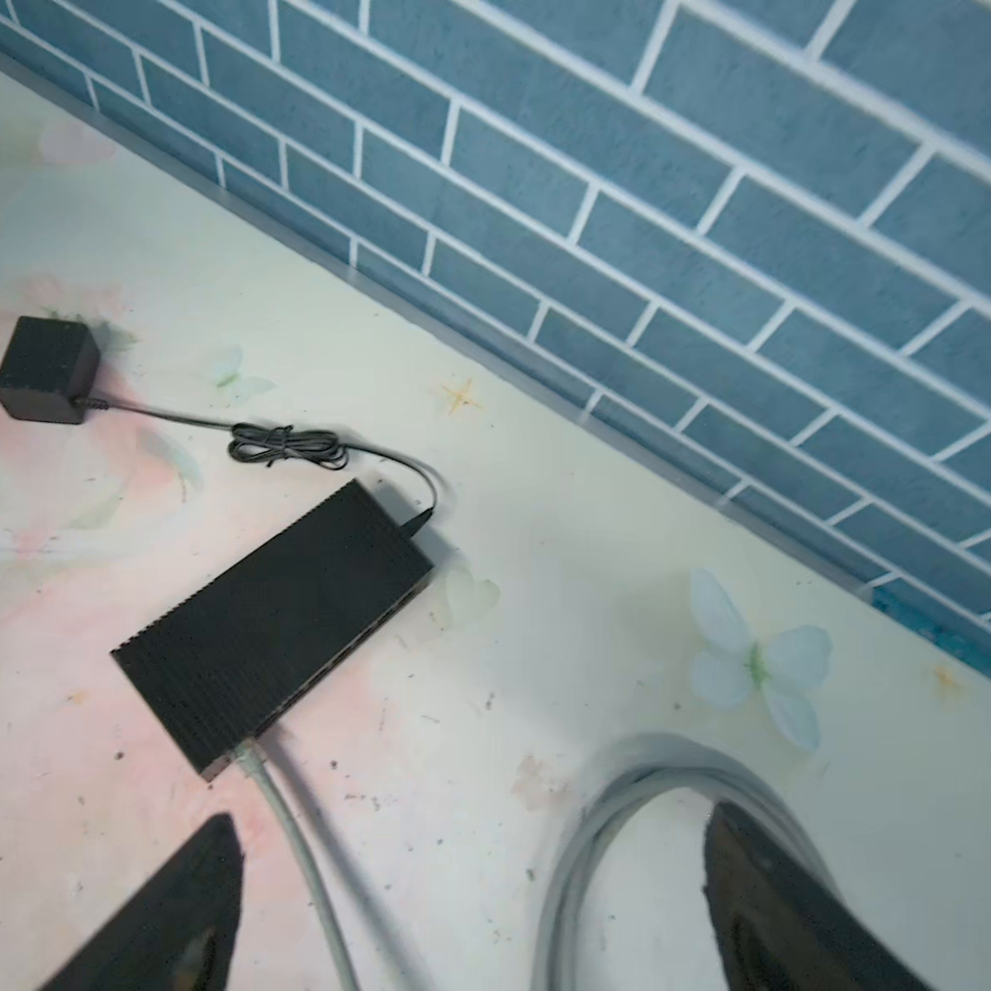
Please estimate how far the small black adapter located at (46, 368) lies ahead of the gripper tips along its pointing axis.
9.6in or so.
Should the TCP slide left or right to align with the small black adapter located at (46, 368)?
I'm going with left.
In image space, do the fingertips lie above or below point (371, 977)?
In the image, the fingertips are above point (371, 977).
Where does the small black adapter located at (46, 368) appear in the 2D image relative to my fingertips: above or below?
In the 2D image, the small black adapter located at (46, 368) is above the fingertips.
